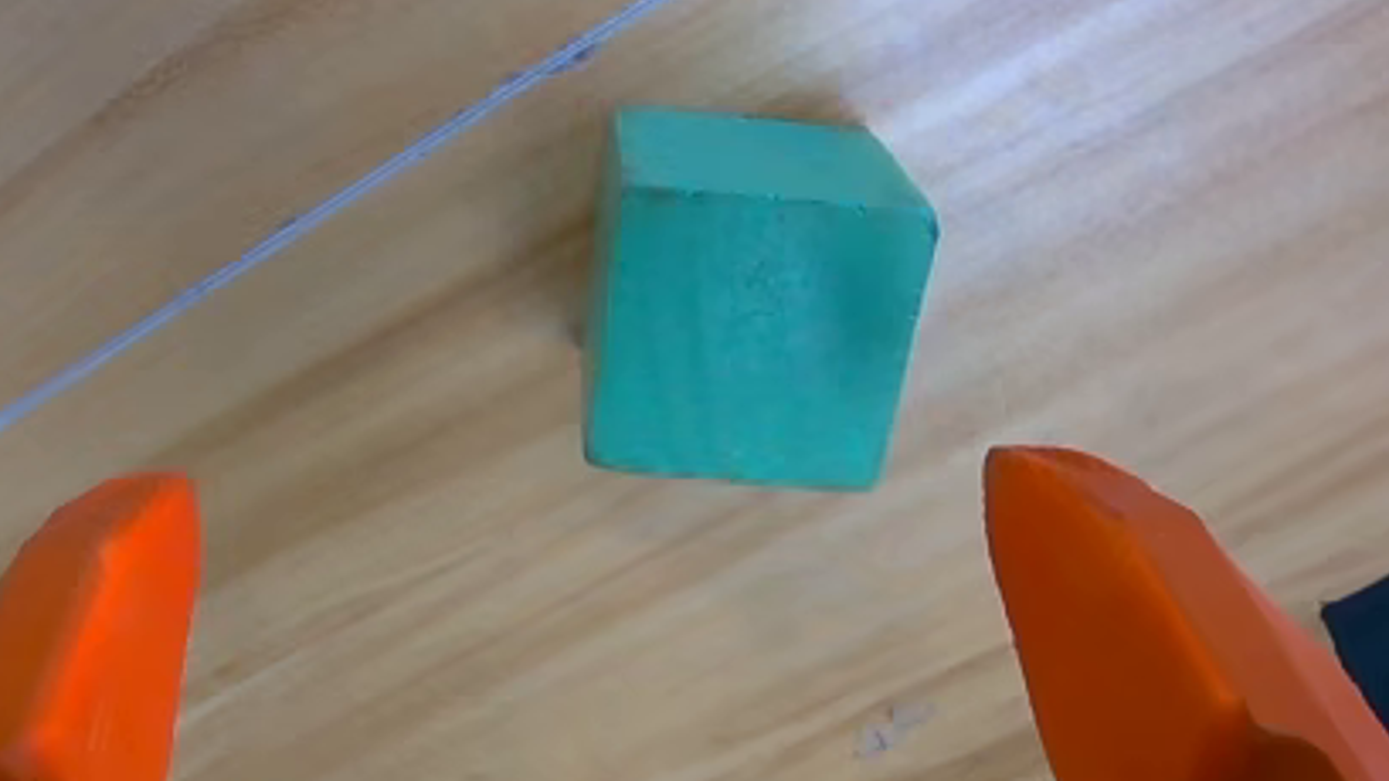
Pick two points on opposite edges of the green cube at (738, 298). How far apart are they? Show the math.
True size ≈ 4.2 cm
Edges: (595, 285), (919, 315)
Apparent size = sqrt((919 - 595)^2 + (315 - 285)^2) = 325 px
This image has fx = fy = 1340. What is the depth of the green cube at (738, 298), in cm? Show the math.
Depth = focal length * true size / apparent size = 1340 * 4.2 / 325 = 17.3 cm
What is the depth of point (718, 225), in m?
0.166
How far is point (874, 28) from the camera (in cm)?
19.4
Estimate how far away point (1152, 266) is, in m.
0.208
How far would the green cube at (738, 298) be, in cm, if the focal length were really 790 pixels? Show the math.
Depth = focal length * true size / apparent size = 790 * 4.2 / 325 = 10.2 cm
